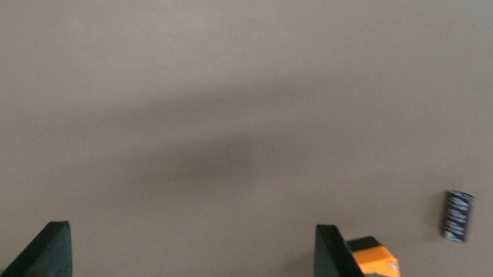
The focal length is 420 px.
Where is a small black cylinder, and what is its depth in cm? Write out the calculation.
Location: (460, 201)
Opposite edges: (452, 241), (460, 192)
Size in the image = sqrt((460 - 452)^2 + (241 - 192)^2) = 50 px
Physical size: about 6.5 cm
Depth = focal length * physical size / size in the image = 420 * 6.5 / 50 = 54.6 cm
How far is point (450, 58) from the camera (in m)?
0.54
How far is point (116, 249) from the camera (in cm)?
53.6
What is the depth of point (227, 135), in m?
0.53
